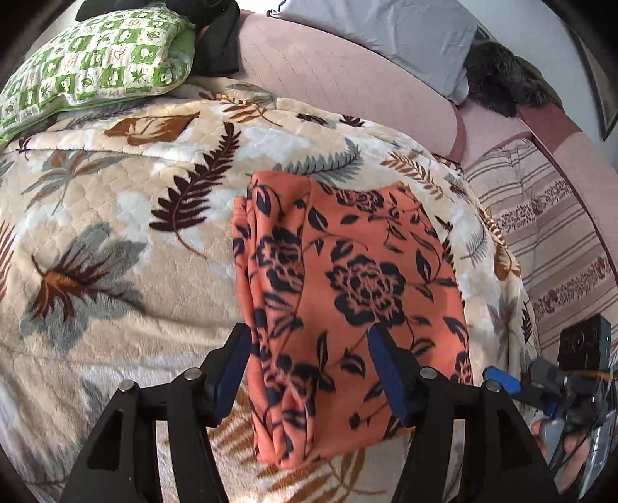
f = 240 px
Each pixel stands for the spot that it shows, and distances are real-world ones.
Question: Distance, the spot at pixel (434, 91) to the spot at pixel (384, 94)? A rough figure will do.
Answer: 22 cm

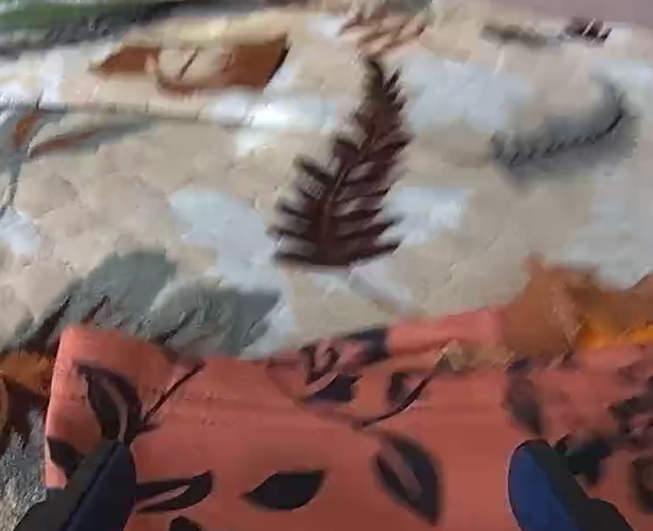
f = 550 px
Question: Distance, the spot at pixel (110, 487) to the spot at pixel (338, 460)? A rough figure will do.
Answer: 8 cm

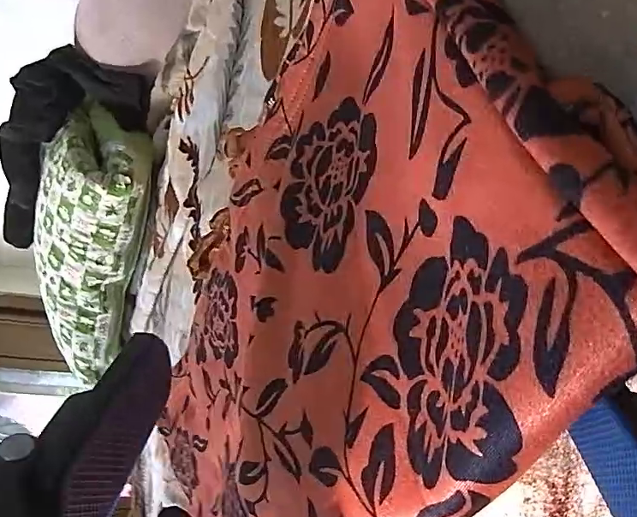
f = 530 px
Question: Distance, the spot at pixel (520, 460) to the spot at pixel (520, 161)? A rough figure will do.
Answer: 7 cm

